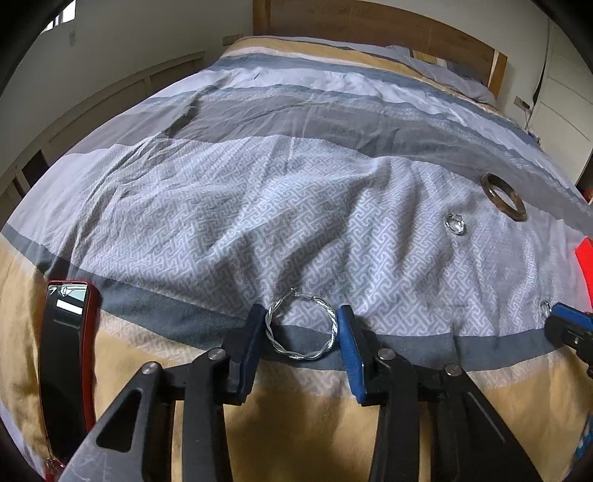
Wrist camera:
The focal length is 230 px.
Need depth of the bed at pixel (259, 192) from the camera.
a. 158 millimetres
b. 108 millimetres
a
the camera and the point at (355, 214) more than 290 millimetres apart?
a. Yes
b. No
b
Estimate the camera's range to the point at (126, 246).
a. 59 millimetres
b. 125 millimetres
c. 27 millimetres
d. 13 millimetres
b
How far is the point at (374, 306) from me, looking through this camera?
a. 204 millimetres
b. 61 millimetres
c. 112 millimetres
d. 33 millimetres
c
